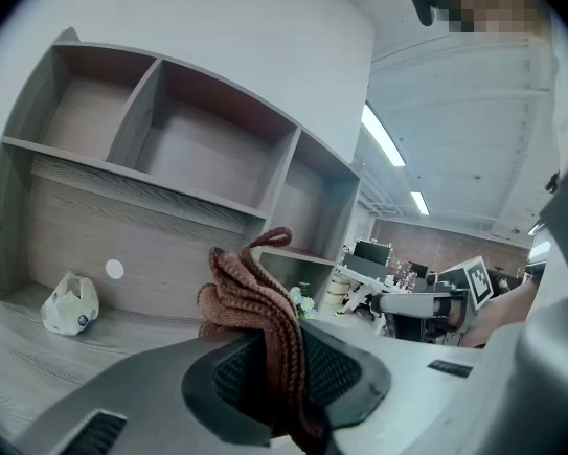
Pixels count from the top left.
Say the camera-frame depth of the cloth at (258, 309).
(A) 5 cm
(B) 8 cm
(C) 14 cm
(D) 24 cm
(B)
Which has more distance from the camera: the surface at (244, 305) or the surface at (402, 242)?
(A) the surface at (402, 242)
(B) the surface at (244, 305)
(A)
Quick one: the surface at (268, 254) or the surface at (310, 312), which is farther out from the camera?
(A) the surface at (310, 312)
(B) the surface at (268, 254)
(B)
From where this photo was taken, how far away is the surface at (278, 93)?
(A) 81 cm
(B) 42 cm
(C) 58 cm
(B)
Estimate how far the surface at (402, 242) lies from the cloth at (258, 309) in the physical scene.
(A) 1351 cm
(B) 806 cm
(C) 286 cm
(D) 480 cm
(D)
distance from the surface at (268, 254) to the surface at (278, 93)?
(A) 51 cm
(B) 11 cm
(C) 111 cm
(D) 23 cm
(A)
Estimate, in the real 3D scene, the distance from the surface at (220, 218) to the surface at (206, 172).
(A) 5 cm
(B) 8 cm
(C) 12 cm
(C)
